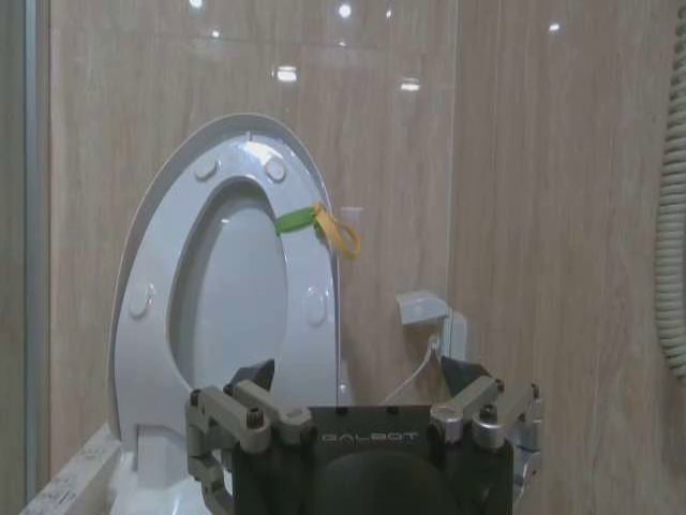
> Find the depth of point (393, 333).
89.3 centimetres.
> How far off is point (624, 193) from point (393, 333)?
59.0 centimetres.
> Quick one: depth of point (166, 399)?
55.1 centimetres.
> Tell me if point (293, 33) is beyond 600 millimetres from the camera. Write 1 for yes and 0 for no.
1
